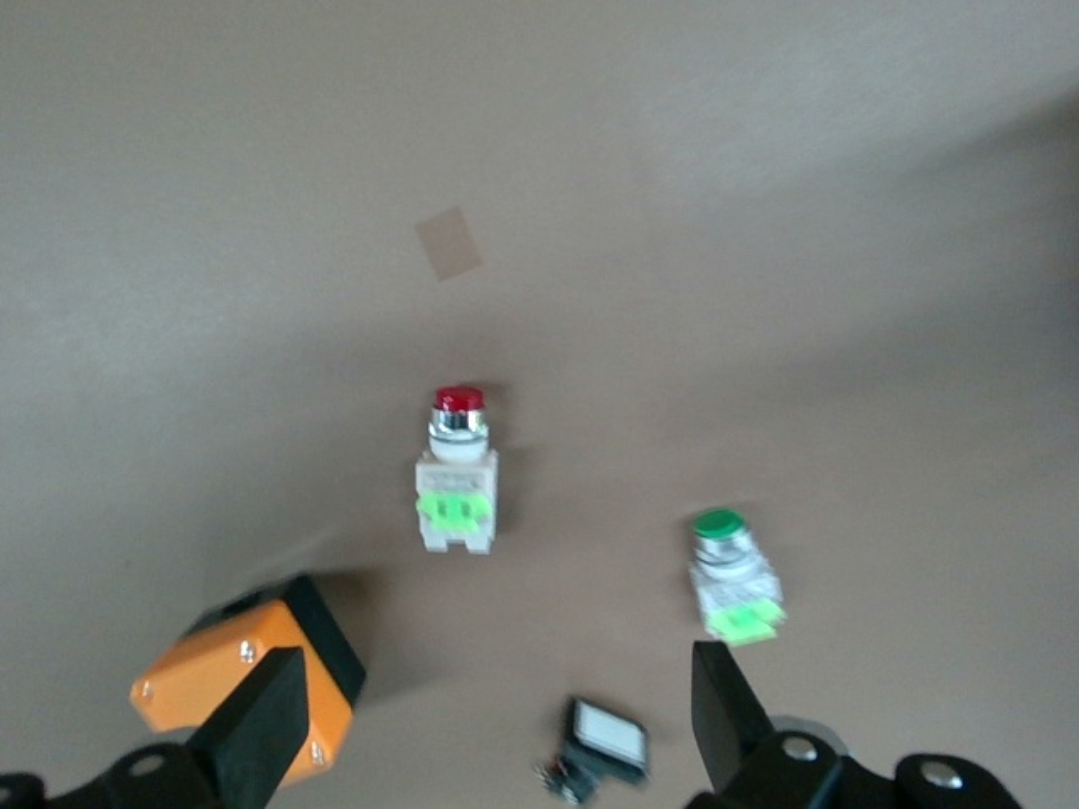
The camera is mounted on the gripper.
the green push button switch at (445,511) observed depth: 32.0 cm.
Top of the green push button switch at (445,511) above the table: 2.6 cm.
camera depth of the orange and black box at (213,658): 30.0 cm.
